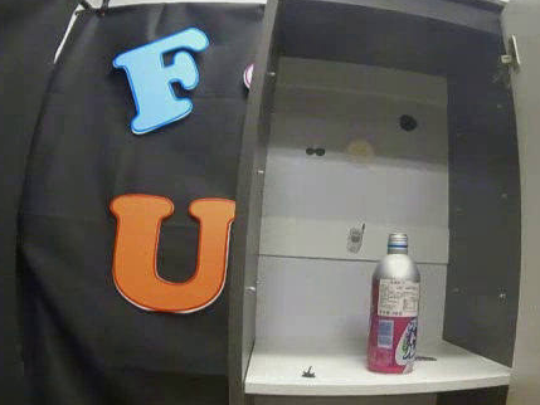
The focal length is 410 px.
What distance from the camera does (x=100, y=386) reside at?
31.70 inches

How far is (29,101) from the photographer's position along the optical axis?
2.912 feet

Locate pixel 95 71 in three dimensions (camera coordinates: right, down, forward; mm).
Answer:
(-511, -432, 1025)

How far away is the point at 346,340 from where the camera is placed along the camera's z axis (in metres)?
0.64

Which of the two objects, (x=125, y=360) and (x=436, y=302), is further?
(x=125, y=360)

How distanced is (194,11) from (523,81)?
3.260ft

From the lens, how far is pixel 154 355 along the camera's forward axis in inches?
32.01

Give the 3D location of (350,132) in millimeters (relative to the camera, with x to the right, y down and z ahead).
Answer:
(144, -148, 722)

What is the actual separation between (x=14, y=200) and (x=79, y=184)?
0.585 feet

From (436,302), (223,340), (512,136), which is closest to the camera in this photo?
(512,136)

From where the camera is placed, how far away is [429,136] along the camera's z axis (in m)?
0.71

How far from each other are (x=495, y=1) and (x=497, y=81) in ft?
0.51

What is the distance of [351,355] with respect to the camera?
1.807ft

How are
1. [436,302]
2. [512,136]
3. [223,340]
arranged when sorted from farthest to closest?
[223,340]
[436,302]
[512,136]

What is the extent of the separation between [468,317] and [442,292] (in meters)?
0.10

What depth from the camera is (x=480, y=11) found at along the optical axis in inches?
19.70

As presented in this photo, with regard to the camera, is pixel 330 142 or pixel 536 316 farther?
pixel 330 142

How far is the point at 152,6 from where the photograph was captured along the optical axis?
3.638 feet

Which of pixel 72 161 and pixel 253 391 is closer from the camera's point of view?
pixel 253 391

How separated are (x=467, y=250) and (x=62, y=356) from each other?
929mm

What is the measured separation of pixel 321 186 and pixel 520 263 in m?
0.37

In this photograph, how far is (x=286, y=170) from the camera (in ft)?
2.33

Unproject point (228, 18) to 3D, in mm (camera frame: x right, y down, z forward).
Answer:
(-146, -626, 1090)
